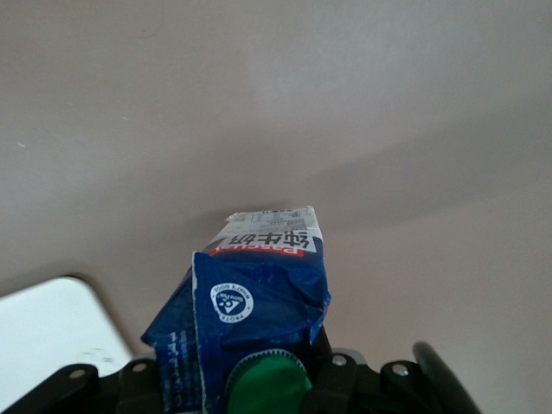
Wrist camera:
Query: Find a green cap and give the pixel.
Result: (266, 385)
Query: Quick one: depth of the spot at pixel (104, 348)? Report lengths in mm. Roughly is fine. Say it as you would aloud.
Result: Four hundred seventy-two millimetres.
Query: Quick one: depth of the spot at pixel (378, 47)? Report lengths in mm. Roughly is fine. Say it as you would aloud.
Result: Three hundred fifty-three millimetres.
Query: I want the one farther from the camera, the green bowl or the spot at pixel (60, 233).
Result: Not visible.
